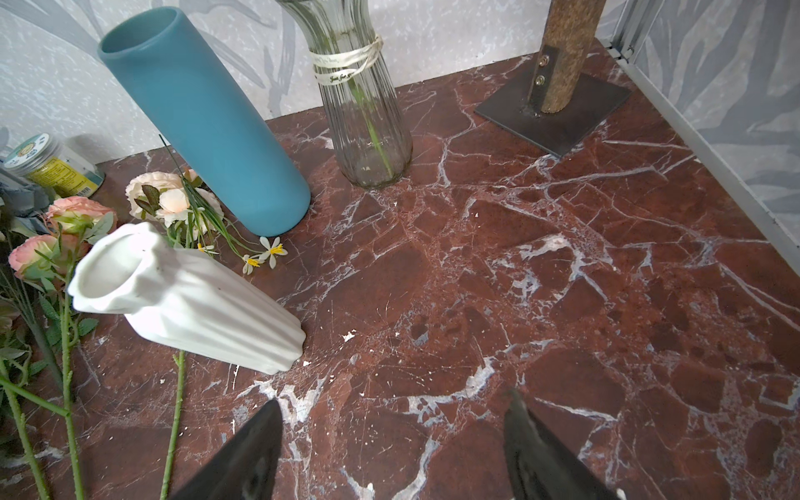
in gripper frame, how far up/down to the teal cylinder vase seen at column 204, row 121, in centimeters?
up by 7.3

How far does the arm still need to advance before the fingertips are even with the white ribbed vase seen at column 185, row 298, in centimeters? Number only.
7.9

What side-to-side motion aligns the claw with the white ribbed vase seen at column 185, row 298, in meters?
left by 0.127

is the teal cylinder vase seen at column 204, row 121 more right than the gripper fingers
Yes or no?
no

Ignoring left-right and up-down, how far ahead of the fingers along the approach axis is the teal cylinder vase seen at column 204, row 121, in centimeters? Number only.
20.9

